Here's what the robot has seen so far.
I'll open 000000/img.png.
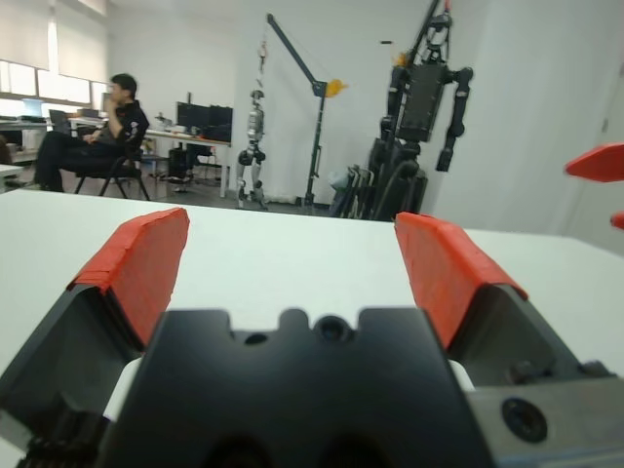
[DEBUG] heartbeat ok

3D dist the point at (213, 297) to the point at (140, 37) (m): 4.92
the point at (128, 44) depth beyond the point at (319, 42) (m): 1.15
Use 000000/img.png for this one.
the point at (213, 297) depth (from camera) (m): 0.31
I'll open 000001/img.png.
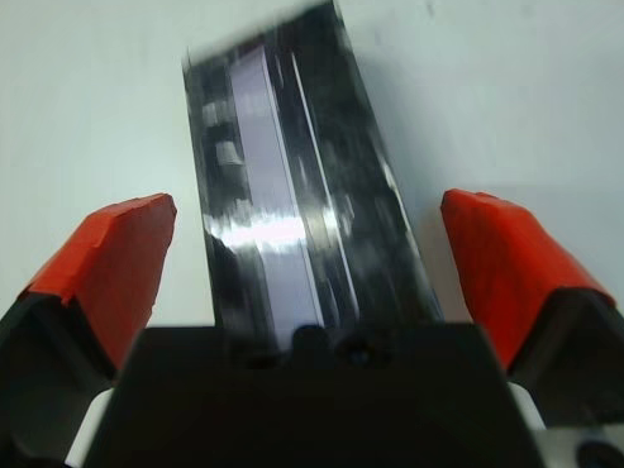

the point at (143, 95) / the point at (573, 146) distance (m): 0.16
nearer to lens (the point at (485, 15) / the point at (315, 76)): point at (315, 76)
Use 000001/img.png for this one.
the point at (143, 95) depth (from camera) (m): 0.16
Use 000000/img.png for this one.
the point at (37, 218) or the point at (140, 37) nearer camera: point at (37, 218)
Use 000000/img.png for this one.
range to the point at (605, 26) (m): 1.97
